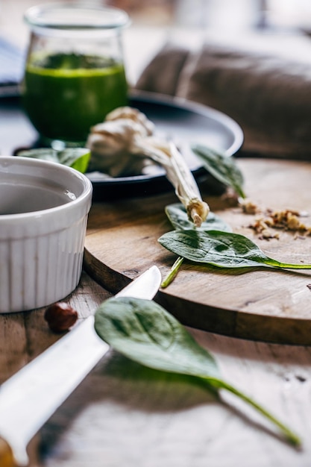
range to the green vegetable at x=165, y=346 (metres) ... 0.430
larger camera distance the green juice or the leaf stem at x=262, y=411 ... green juice
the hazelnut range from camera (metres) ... 0.458
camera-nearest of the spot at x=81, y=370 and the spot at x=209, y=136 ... spot at x=81, y=370
